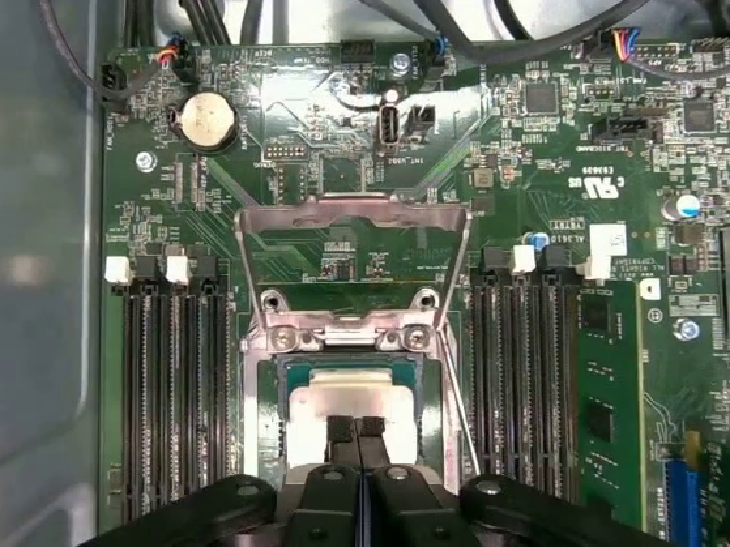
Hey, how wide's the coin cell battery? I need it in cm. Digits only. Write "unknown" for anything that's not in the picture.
2.0

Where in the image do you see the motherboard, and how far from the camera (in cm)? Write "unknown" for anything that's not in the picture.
(x=538, y=182), 18.9 cm

